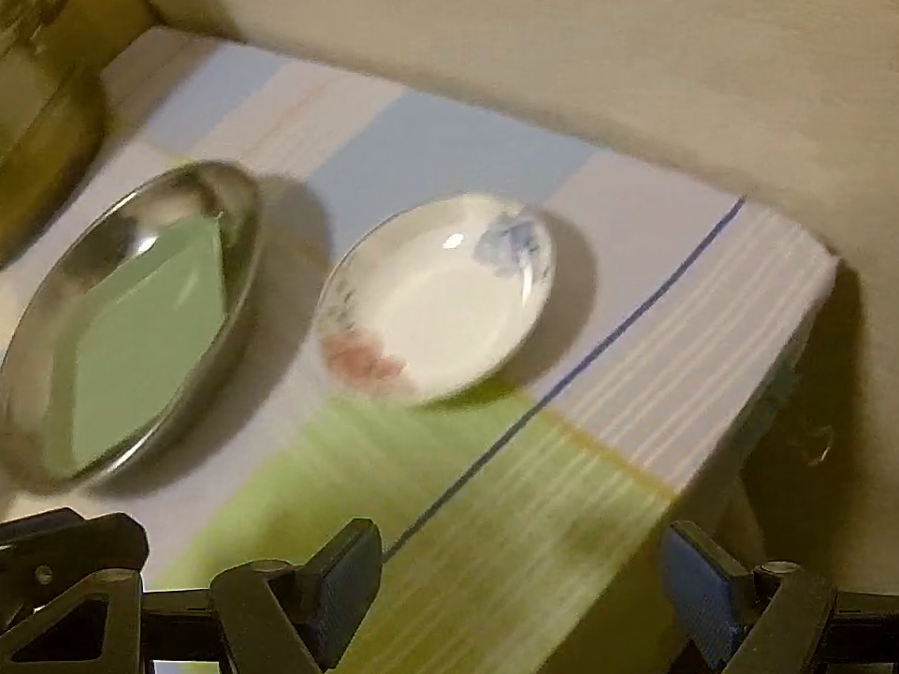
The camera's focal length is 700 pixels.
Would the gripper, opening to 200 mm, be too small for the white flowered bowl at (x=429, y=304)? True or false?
False
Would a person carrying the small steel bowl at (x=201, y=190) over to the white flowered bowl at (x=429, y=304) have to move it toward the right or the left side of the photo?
Right
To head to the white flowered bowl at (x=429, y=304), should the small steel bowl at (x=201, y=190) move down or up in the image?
Down
